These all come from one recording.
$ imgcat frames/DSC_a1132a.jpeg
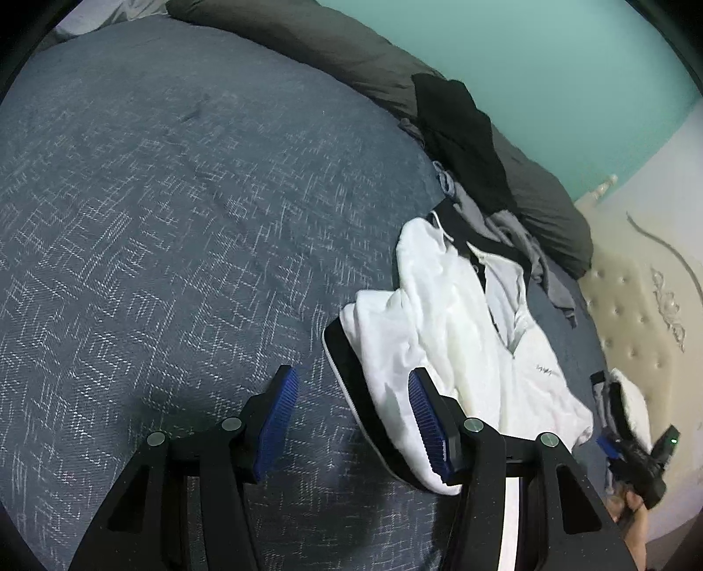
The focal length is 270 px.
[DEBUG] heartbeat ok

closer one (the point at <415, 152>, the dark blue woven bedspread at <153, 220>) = The dark blue woven bedspread at <153, 220>.
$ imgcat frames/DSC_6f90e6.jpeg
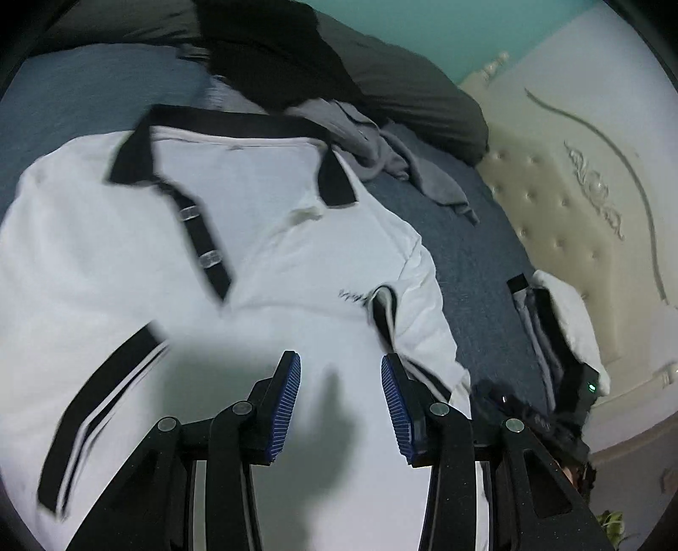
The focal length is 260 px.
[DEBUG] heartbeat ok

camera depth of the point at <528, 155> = 26.0 in.
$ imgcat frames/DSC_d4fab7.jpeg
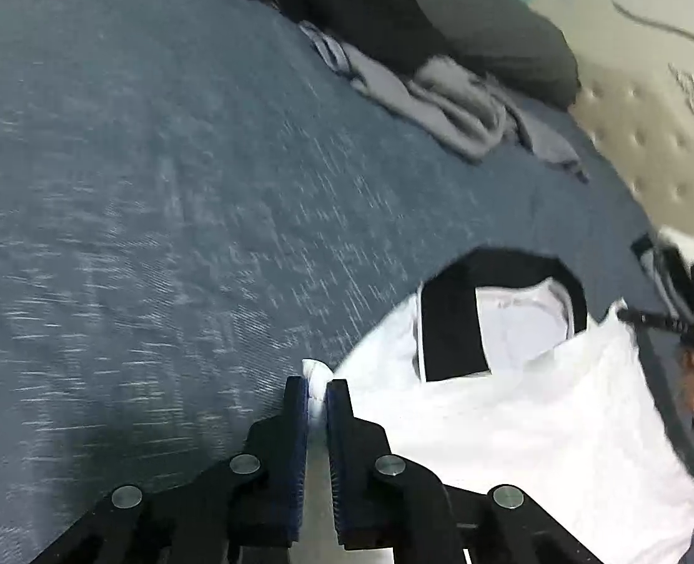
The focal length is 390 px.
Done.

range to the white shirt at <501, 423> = 7.5 in.
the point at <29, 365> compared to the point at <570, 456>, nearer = The point at <29, 365>.
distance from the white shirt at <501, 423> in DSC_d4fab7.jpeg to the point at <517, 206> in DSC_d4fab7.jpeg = 11.8 in.
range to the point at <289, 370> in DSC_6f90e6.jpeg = 4.1 in.
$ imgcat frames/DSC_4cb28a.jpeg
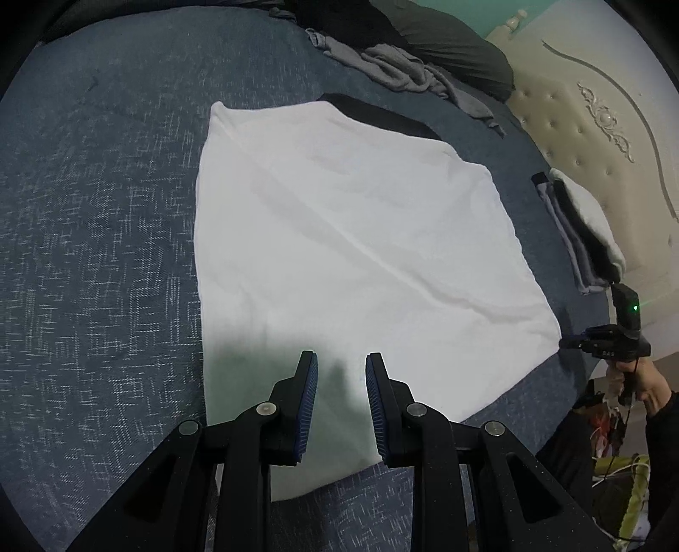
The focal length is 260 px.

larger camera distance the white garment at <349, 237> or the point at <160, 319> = The white garment at <349, 237>.
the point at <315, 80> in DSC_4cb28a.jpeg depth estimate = 11.9 in.
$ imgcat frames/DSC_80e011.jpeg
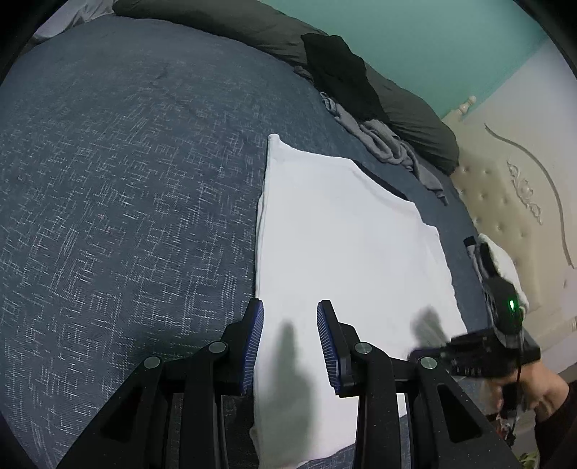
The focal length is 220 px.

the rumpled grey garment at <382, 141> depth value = 20.1 in.
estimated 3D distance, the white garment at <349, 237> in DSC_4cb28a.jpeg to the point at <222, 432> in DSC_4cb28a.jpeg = 7.1 in.
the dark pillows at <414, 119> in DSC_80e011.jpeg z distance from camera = 30.1 in.
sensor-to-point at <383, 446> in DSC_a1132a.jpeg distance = 5.8 in.
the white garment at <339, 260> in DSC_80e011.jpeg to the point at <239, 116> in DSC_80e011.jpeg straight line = 9.4 in.
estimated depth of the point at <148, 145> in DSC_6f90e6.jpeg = 6.8 in.
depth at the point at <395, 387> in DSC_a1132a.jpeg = 5.6 in.
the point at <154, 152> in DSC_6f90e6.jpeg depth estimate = 7.3 in.
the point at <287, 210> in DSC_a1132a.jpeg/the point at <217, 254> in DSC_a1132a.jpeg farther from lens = The point at <287, 210> in DSC_a1132a.jpeg.
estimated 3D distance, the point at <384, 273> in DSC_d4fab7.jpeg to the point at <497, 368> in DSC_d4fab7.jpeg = 3.7 in.
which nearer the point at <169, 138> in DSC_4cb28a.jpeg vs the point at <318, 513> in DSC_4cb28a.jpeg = The point at <318, 513> in DSC_4cb28a.jpeg.
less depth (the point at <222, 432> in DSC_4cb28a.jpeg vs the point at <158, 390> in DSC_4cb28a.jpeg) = The point at <222, 432> in DSC_4cb28a.jpeg.
